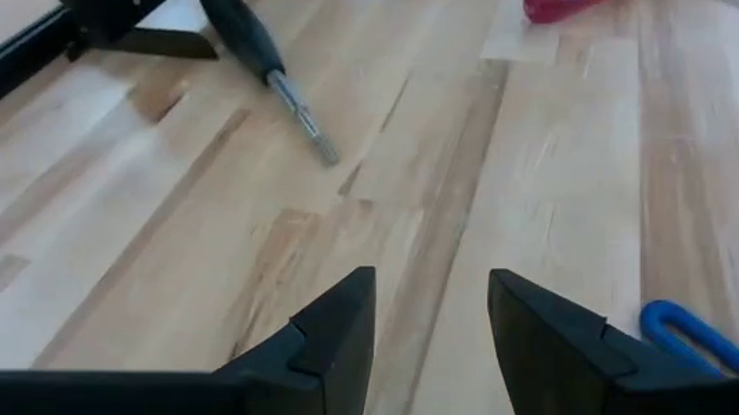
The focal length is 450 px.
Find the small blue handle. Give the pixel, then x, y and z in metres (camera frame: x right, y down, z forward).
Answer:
[695, 334], at (0.110, 0.043, 0.144)

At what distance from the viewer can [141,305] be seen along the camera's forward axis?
0.637 ft

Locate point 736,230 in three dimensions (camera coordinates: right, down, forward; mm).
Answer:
(146, 9, 169)

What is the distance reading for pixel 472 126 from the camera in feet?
0.757

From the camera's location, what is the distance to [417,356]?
0.523 feet

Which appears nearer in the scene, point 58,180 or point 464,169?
point 464,169

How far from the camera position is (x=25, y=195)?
0.254 metres

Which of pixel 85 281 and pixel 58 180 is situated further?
pixel 58 180

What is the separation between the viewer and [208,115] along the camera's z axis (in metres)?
0.275

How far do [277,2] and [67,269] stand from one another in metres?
0.250

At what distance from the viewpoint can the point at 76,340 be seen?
0.188 metres

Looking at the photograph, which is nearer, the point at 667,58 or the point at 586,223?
the point at 586,223

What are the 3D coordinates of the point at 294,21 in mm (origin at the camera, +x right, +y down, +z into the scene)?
(-55, -137, 333)

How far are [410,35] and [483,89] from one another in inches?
3.01

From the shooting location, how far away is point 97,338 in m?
0.187

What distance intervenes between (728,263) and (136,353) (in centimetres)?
23.1

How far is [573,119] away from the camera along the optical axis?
222 mm

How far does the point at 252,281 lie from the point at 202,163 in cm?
8.7
